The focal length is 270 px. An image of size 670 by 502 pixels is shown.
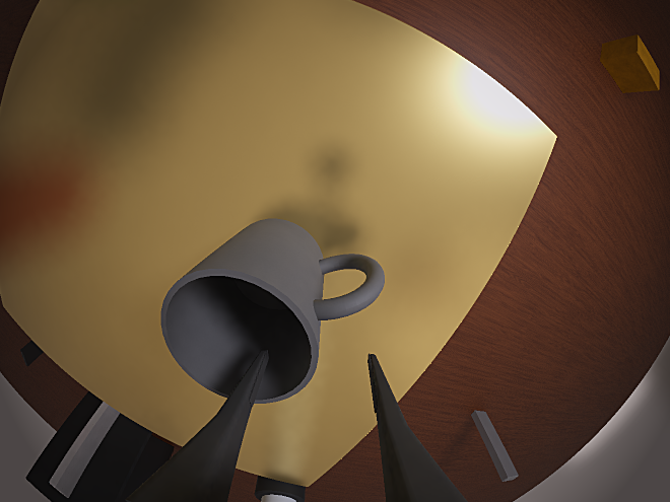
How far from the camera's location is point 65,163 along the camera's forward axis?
168 mm

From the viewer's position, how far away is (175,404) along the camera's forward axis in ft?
0.853

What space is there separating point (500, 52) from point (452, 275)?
1.035 metres

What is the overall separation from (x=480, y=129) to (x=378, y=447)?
169.0 cm

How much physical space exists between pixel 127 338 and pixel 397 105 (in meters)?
0.350

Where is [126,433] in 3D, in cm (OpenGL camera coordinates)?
(-100.3, -86.2, -78.5)

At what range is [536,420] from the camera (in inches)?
52.22

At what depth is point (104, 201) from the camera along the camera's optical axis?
18.3 cm

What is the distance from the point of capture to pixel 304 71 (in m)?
0.159

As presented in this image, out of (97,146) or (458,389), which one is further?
(458,389)

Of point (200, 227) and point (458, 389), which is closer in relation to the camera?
point (200, 227)

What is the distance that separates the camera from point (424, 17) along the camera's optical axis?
2.113ft

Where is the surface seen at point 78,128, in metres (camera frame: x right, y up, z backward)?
(-0.255, 0.123, -0.158)

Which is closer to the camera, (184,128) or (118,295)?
(184,128)

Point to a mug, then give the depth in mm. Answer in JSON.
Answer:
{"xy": [254, 318], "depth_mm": 190}

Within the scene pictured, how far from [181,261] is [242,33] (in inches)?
7.47

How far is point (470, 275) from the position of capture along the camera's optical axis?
0.679 feet

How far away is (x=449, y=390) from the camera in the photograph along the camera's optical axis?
1133 millimetres
